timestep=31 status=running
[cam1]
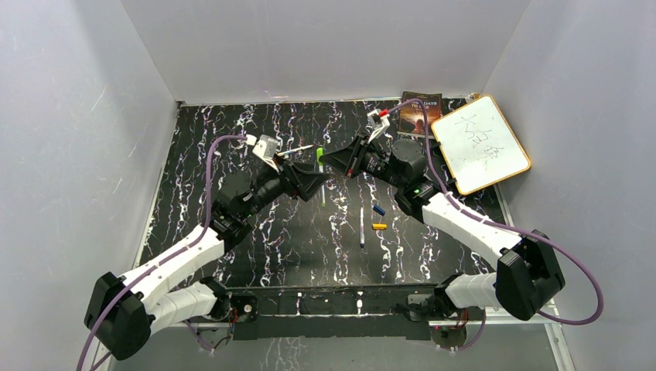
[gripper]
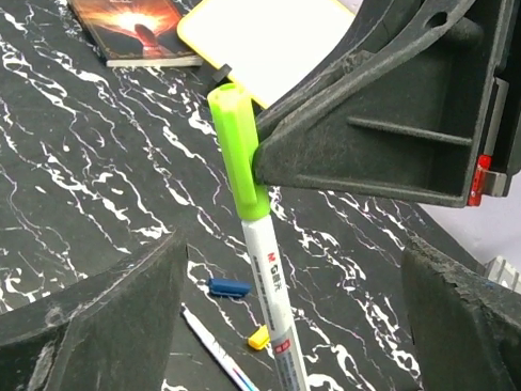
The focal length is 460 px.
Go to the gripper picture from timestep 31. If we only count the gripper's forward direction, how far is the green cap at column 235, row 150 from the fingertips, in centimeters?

1.5 cm

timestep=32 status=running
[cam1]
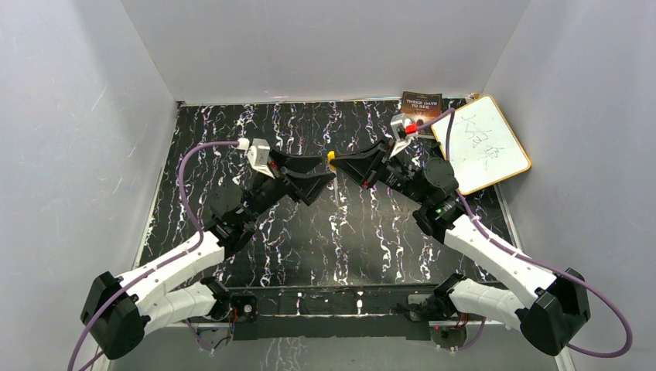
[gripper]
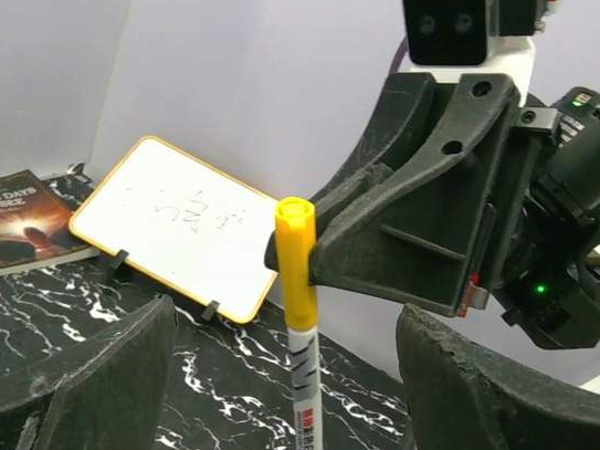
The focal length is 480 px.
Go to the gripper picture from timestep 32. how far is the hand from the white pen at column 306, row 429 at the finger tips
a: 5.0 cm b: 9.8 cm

a

